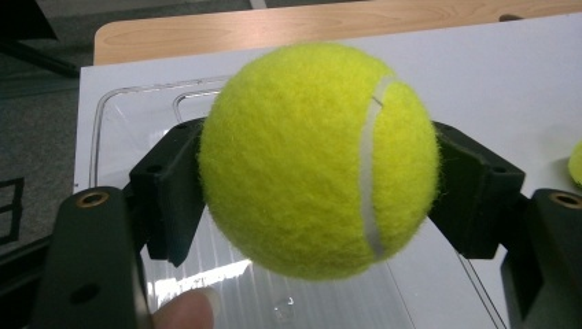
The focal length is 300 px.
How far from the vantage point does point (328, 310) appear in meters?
0.187

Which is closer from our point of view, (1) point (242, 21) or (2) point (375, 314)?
(2) point (375, 314)

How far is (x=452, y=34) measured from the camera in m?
0.361

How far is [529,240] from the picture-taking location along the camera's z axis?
0.070 meters

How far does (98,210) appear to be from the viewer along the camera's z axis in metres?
0.069

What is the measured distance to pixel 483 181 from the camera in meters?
0.078

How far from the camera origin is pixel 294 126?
6.8 cm

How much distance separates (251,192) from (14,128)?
1.319 m

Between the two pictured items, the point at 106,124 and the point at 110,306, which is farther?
the point at 106,124

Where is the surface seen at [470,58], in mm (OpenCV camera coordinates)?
(206, -122, 339)

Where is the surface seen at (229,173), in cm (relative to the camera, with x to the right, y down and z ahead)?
(-1.6, 0.2, 7.6)

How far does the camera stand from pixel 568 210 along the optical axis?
6.8 cm

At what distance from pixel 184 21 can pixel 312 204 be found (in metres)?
0.369

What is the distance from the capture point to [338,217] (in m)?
0.069

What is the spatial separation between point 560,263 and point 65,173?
1166 mm

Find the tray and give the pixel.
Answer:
(129, 115)

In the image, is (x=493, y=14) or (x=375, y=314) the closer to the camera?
(x=375, y=314)

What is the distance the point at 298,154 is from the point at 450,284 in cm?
19.3

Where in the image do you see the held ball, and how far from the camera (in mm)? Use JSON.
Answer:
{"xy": [319, 161], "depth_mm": 67}
